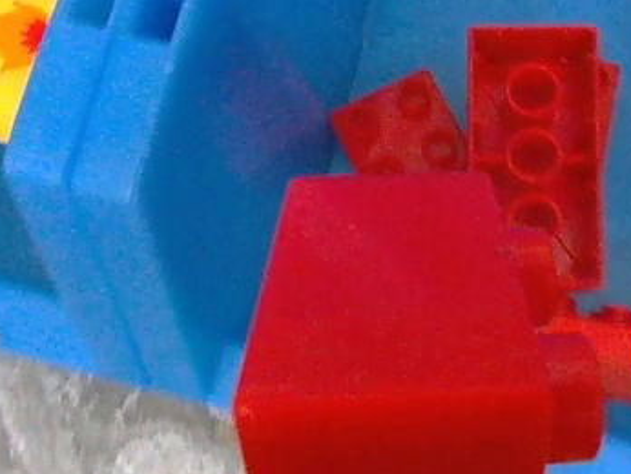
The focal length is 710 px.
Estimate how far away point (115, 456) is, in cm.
21.4
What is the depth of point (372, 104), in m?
0.202
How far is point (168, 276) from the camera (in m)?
0.127
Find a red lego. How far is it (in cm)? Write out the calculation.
Location: (398, 128)
Edges: (352, 161), (451, 115)
Apparent span = √((451 - 352)² + (161 - 115)²) = 109 px
True span ≈ 3.1 cm
Depth = focal length · true span / apparent span = 710 · 3.1 / 109 = 20.2 cm
